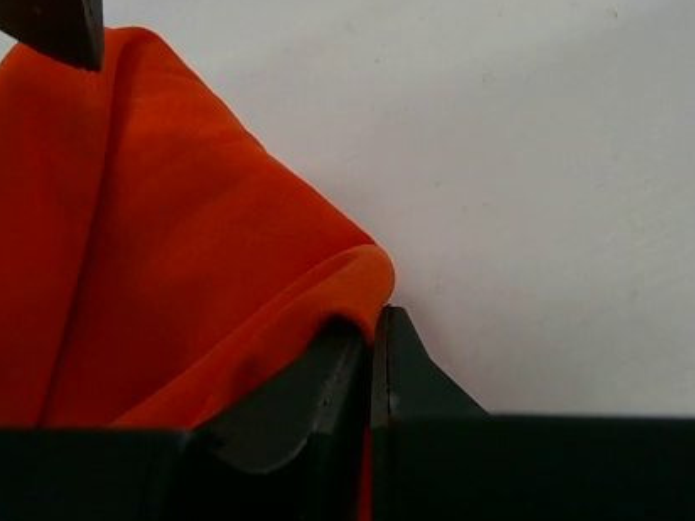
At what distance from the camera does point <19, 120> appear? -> It's 6.6 in away.
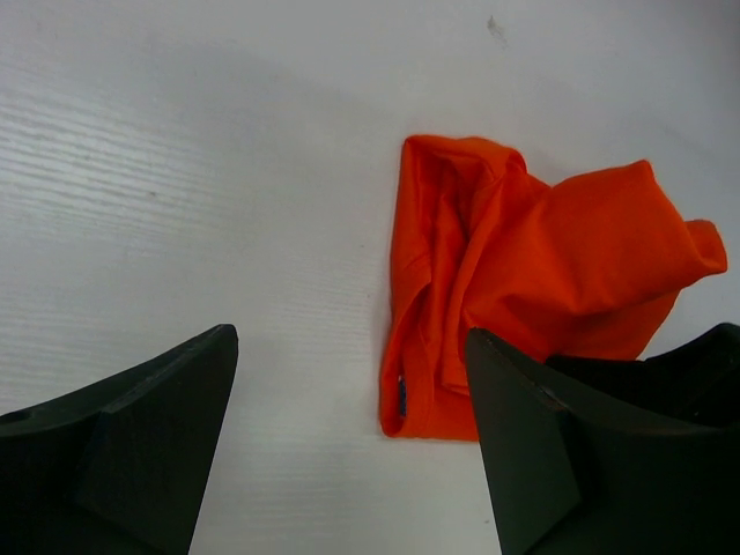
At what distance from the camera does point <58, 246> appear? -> It's 6.8 in away.
